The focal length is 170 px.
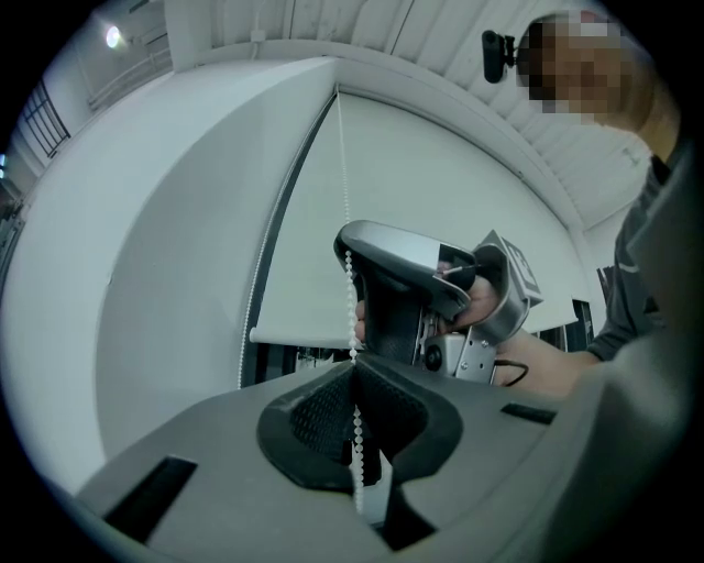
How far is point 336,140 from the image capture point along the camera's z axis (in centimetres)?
42.9

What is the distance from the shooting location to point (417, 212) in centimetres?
37.9

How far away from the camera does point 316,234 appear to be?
0.992 ft

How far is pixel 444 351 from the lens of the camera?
0.317 feet

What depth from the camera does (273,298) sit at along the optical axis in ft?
0.829

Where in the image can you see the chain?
(350,297)

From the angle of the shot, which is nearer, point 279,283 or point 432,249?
point 432,249

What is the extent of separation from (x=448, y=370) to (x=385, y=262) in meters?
0.084

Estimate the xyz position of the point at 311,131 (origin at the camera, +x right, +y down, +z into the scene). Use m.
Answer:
(-0.139, -0.501, 0.437)

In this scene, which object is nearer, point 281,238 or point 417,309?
point 417,309

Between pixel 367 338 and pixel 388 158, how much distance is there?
0.535m

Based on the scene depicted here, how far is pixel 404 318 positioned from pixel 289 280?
201 millimetres

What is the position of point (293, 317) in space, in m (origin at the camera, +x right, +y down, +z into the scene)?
(-0.095, 0.059, 0.250)

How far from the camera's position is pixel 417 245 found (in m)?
0.113

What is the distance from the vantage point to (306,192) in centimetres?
33.2

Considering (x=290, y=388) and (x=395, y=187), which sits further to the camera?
(x=395, y=187)

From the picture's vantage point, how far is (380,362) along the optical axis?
92 millimetres

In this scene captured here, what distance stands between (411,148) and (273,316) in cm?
70.3
